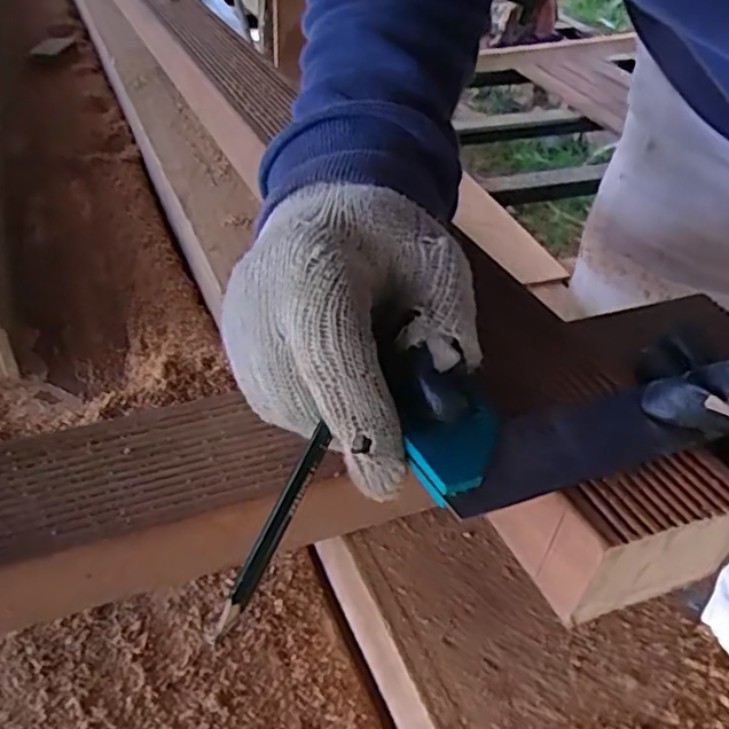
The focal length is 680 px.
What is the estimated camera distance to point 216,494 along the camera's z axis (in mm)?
279

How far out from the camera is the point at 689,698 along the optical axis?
0.28 m

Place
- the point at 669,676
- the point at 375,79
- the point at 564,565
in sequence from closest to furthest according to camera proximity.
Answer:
the point at 564,565, the point at 669,676, the point at 375,79

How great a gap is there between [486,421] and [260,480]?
101 millimetres

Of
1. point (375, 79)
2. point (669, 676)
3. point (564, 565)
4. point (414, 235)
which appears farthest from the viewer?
point (375, 79)

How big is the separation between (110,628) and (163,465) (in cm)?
9.6

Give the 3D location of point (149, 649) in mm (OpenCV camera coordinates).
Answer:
(-103, 137, 311)

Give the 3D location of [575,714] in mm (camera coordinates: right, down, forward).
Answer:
(85, 141, 272)

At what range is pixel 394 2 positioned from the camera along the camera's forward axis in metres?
0.35

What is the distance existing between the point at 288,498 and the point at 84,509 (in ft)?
0.32

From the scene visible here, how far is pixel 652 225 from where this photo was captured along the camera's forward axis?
499 mm

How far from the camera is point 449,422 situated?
24.9 centimetres

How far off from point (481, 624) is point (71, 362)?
328mm

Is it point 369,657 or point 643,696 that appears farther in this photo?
point 369,657

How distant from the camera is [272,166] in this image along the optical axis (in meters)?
0.33

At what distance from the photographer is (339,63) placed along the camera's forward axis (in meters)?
0.34

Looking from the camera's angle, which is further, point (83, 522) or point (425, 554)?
point (425, 554)

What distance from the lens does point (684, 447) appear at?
0.840 ft

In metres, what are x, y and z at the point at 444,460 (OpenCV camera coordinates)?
(0.027, 0.033, 0.231)

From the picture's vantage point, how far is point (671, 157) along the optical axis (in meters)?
0.48

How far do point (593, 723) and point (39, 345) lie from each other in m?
0.41

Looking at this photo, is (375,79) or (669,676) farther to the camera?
(375,79)

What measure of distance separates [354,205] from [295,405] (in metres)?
0.08
